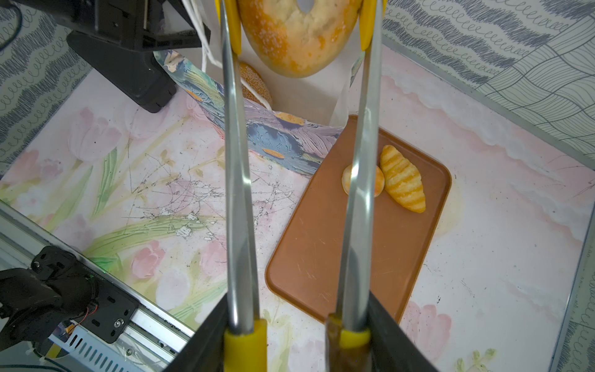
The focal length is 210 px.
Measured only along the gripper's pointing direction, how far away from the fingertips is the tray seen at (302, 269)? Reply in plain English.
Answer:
Roughly 9.1 in ahead of the tips.
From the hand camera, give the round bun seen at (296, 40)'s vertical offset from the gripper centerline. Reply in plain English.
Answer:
Shift 3.9 in up to line up.
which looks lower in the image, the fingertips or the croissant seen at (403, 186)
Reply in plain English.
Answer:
The fingertips are lower in the image.
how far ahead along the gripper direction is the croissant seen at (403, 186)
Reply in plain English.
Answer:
Looks like 11.6 in.
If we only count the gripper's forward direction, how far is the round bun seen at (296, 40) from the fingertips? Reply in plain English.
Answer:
The round bun seen at (296, 40) is 2.1 in ahead.
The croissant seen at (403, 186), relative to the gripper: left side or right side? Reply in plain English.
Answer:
Right, that's it.
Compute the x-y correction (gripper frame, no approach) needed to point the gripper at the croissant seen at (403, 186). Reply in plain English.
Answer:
The alignment correction needed for the croissant seen at (403, 186) in the tool frame is 8.2 in right and 3.9 in down.
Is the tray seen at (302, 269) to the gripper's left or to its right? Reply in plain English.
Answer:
My answer: right.
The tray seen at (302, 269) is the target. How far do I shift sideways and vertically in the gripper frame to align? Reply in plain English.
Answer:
To line the gripper up with the tray seen at (302, 269) in its own frame, it should move 0.5 in right and 9.2 in down.
